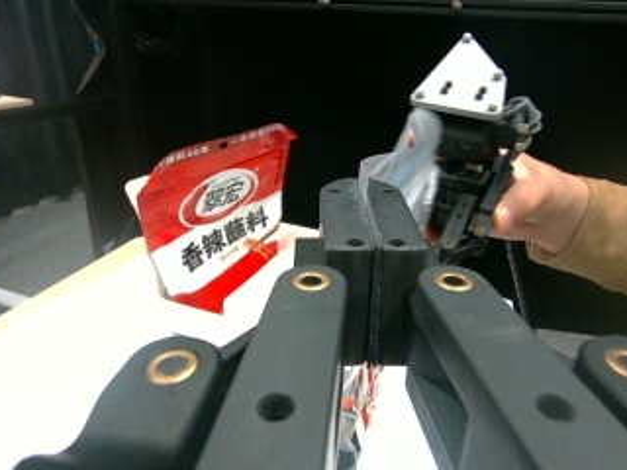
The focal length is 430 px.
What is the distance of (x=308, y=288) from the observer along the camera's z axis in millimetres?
77

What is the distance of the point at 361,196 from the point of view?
0.375 feet

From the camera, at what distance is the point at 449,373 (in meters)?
0.065

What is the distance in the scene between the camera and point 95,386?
0.395m

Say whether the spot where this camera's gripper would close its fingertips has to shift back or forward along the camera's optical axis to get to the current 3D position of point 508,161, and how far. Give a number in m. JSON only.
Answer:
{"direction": "forward", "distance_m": 0.174}

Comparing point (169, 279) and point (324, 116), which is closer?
point (169, 279)

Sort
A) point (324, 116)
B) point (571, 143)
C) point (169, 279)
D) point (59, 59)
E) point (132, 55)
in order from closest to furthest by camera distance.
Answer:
point (169, 279), point (571, 143), point (324, 116), point (132, 55), point (59, 59)

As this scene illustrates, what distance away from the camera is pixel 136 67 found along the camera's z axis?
127.2cm

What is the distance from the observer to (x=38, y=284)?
172.8cm

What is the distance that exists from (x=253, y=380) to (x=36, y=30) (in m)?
2.730

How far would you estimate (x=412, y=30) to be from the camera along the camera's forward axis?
87.5 cm

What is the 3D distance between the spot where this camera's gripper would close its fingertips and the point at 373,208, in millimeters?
7

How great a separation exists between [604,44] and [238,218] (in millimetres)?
740

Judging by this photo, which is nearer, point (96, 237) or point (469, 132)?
point (469, 132)

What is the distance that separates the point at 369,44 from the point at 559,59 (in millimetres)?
382

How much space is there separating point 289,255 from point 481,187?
0.939 feet

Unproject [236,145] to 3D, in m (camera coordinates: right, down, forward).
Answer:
(-0.068, -0.078, 0.376)

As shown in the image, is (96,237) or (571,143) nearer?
(571,143)

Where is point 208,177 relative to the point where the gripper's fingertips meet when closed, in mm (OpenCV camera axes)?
(-102, -47, 276)

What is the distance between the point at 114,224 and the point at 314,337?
5.412 feet

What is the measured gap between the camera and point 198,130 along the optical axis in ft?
4.099

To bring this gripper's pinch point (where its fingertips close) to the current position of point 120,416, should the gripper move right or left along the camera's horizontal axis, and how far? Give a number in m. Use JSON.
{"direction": "left", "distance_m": 0.031}

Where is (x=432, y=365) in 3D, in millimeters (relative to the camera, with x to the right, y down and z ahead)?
(22, 24, 78)

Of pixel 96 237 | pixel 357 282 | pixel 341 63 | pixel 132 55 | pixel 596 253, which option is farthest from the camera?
pixel 96 237

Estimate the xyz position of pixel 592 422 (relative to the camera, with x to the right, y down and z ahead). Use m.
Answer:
(0.032, 0.021, 0.047)

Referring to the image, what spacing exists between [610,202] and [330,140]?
0.769 m

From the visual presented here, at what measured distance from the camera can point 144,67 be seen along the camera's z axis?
4.143 ft
